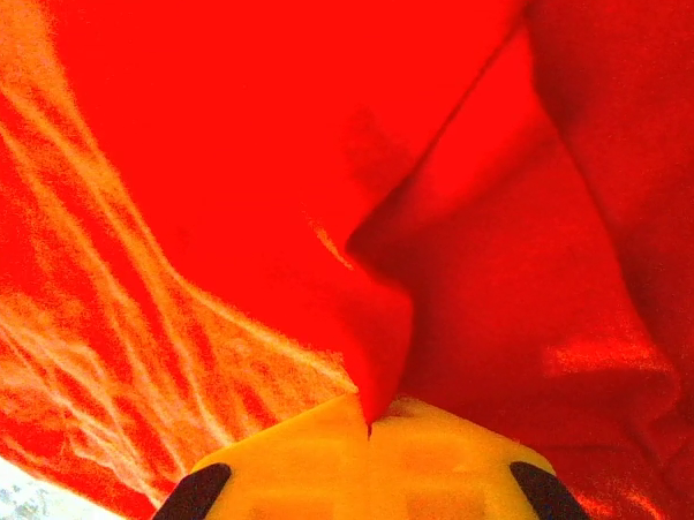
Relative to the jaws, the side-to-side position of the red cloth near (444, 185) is fifteen millimetres to the right.
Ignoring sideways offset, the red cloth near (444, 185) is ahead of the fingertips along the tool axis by sixteen millimetres.
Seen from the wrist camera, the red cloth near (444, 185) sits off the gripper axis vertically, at forty-five millimetres up.
